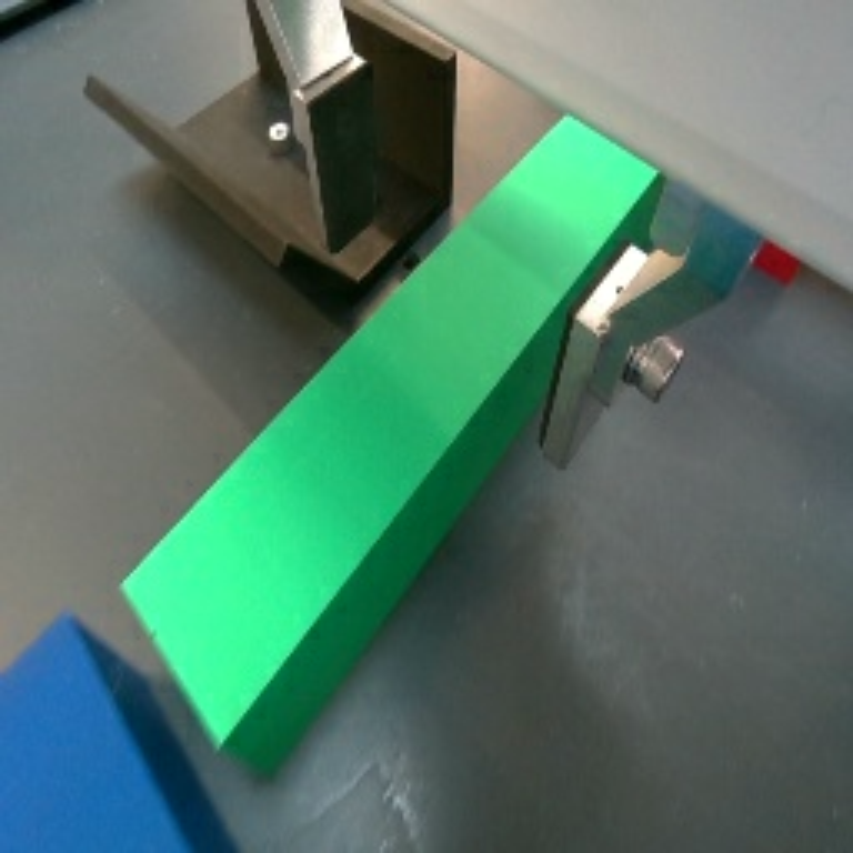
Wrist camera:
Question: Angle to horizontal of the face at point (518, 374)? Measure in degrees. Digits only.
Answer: 89

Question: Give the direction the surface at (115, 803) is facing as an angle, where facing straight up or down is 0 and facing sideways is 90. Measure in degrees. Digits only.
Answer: 3

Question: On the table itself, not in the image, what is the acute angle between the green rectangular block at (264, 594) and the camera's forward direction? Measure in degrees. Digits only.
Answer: 43

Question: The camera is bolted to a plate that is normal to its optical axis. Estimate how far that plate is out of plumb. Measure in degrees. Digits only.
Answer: 55

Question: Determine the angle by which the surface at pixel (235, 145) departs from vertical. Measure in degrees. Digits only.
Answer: 89

